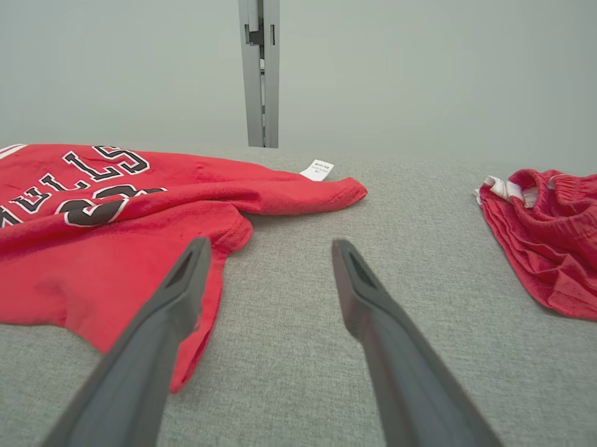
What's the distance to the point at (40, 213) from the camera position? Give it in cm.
Close to 24.1 cm.

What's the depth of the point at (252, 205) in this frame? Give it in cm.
Around 25.3 cm.

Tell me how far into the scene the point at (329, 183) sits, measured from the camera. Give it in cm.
It's about 30.0 cm away.

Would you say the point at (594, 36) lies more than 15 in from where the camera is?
yes

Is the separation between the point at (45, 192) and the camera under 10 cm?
no

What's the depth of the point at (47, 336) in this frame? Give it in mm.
Looks like 181 mm.

